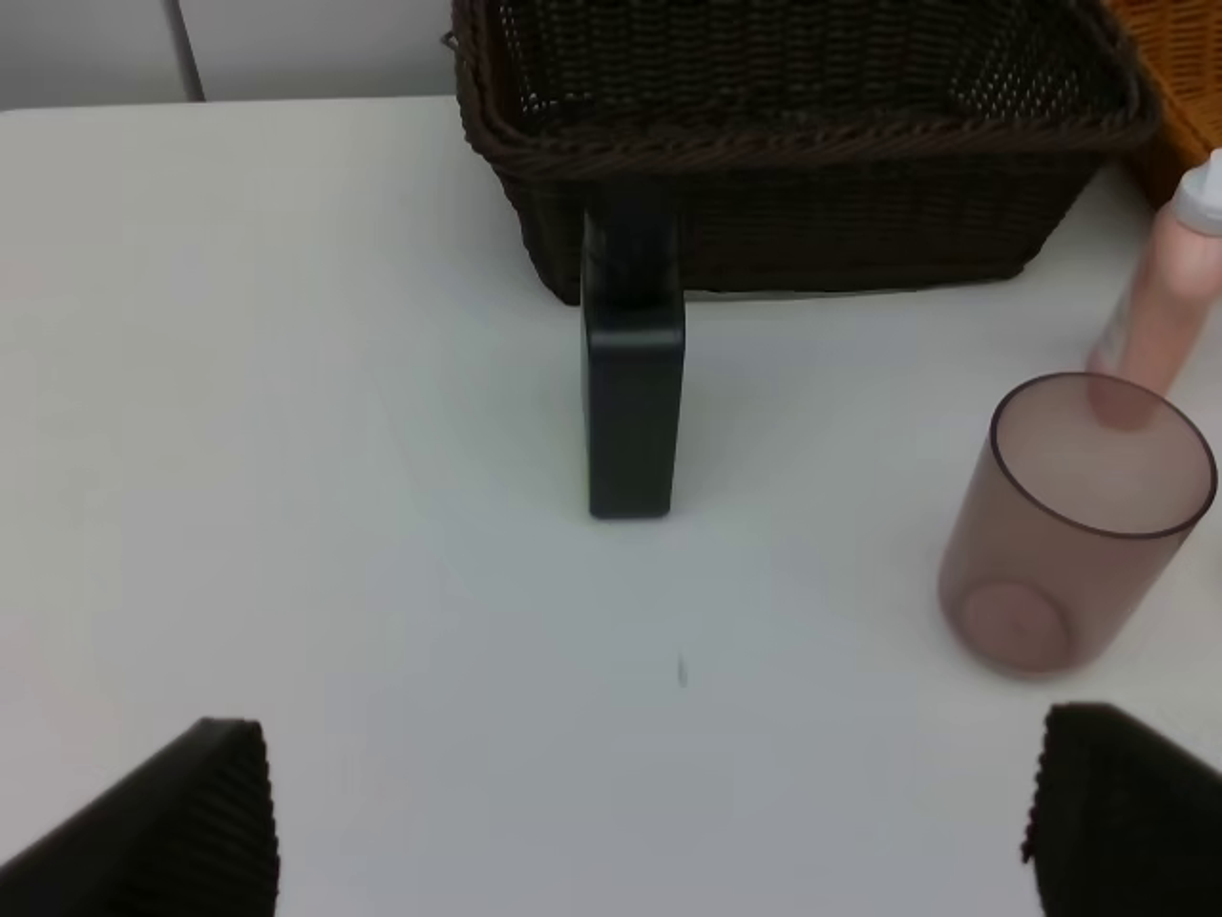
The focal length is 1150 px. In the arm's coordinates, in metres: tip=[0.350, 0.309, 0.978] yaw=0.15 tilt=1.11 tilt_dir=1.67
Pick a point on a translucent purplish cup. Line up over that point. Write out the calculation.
Translucent purplish cup: pixel (1079, 526)
Going straight down, the gripper lands: below the image
Gap right in the image ~ 0.151 m
Gap up in the image ~ 0.155 m
Image right, in the arm's axes = (cos(yaw), sin(yaw)) = (cos(0.15), sin(0.15)) = (0.989, 0.149)
Image up, in the arm's axes = (-sin(yaw), cos(yaw)) = (-0.149, 0.989)
Move = gap right * image right + gap up * image up = 0.151 * (0.989, 0.149) + 0.155 * (-0.149, 0.989) = (0.126, 0.176) m
Target = tip + move = (0.350, 0.309) + (0.126, 0.176) = (0.476, 0.485) m
Distance to move = sqrt(0.126**2 + 0.176**2) = 0.216 m
Lined up before moving (within 0.02 m)? 0.216 >= 0.02, so no
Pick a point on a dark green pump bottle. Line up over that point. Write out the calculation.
Dark green pump bottle: pixel (634, 394)
Going straight down, the gripper lands: below the image
Gap right in the image ~ 0.020 m
Gap up in the image ~ 0.222 m
Image right, in the arm's axes = (cos(yaw), sin(yaw)) = (cos(0.15), sin(0.15)) = (0.989, 0.149)
Image up, in the arm's axes = (-sin(yaw), cos(yaw)) = (-0.149, 0.989)
Move = gap right * image right + gap up * image up = 0.020 * (0.989, 0.149) + 0.222 * (-0.149, 0.989) = (-0.013, 0.223) m
Target = tip + move = (0.350, 0.309) + (-0.013, 0.223) = (0.337, 0.532) m
Distance to move = sqrt((-0.013)**2 + 0.223**2) = 0.223 m
Lined up before moving (within 0.02 m)? 0.223 >= 0.02, so no
